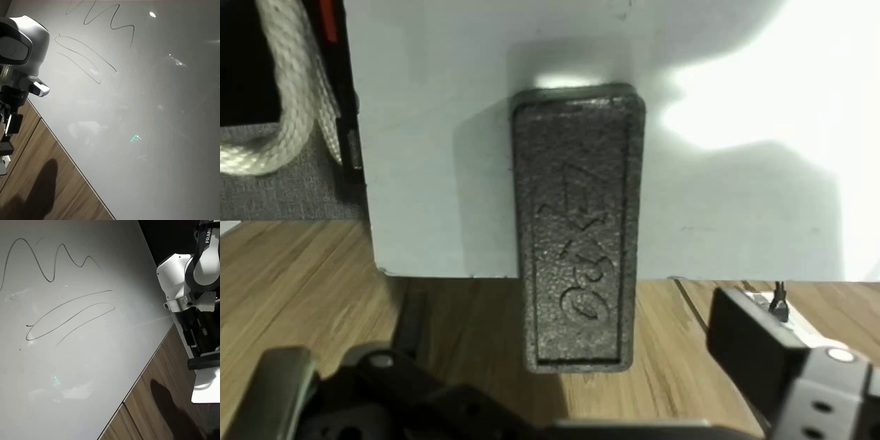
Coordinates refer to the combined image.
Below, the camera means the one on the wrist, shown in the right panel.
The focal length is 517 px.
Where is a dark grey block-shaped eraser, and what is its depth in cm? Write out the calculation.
Pixel: (578, 225)
Edges: (516, 229), (637, 227)
Size in pixels = √((637 - 516)² + (229 - 227)²) = 121 px
True size ≈ 5.0 cm
Depth = focal length × true size / size in pixels = 517 × 5.0 / 121 = 21.4 cm
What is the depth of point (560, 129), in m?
0.197
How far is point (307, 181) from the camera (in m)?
1.230
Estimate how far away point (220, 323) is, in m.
0.785
